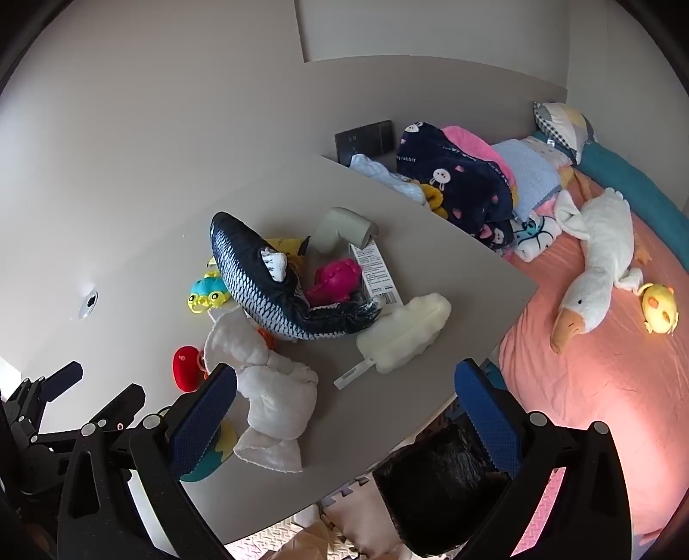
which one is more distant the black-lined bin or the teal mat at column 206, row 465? black-lined bin
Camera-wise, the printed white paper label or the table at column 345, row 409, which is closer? table
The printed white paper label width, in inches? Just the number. 1.1
